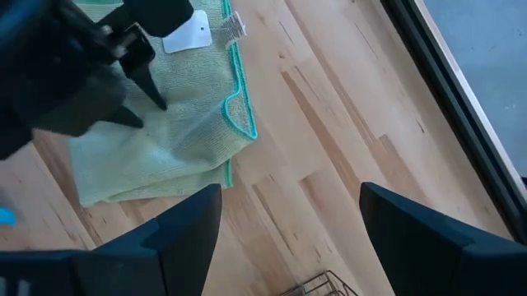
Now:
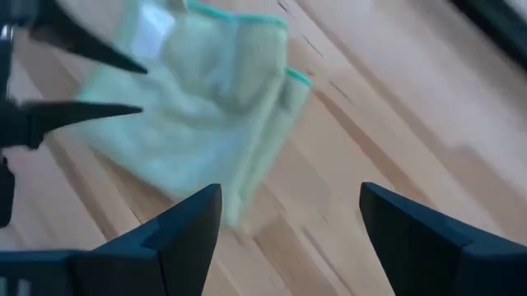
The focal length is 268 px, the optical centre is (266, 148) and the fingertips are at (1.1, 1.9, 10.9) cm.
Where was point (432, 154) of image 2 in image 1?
[362, 139]
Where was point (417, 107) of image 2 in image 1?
[358, 100]
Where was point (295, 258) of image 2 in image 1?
[244, 211]
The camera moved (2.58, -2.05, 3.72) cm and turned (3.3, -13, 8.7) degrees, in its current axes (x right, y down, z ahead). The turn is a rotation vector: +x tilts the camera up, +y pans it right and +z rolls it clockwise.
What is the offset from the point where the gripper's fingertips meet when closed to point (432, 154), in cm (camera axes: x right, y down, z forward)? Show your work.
Same point in image 1: (362, 139)
Lens distortion: small
Without the rotation = (362, 139) rotated by (-3.3, 13, -8.7) degrees = (436, 133)
Disparity in y = 133 − 154 = -21 px
Pixels from centre = 133 − 148 = -15 px
Depth = (focal length × move down − pixels from centre × move ahead) ÷ disparity = (268 × (-2.05) − (-15) × 3.72) ÷ (-21) = (-549.4 − (-55.8)) ÷ (-21) = -493.6 ÷ (-21) = 23.5 cm
Right of the camera = (x − centre x) × depth ÷ focal length = (432 − 266) × 23.5 ÷ 268 = 14.6 cm
Down from the camera = (y − centre y) × depth ÷ focal length = (154 − 148) × 23.5 ÷ 268 = 0.5 cm
From the fingertips = (right, down, depth) − fingertips = (14.6, 0.5, 23.5) − (1.1, 1.9, 10.9) = (13.5, -1.4, 12.6) cm
Between the fingers? no
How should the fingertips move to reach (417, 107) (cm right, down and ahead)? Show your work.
Same point in image 1: (358, 100)
Lens distortion: small
Without the rotation = (358, 100) rotated by (-3.3, 13, -8.7) degrees = (423, 92)
Disparity in y = 92 − 107 = -15 px
Pixels from centre = 92 − 148 = -56 px
Depth = (focal length × move down − pixels from centre × move ahead) ÷ disparity = (268 × (-2.05) − (-56) × 3.72) ÷ (-15) = (-549.4 − (-208.32)) ÷ (-15) = -341.08 ÷ (-15) = 22.7 cm
Right of the camera ≈ 12.9 cm
Down from the camera ≈ -3.6 cm
From the fingertips = (right, down, depth) − fingertips = (12.9, -3.6, 22.7) − (1.1, 1.9, 10.9) = (11.8, -5.5, 11.8) cm
Between the fingers? no
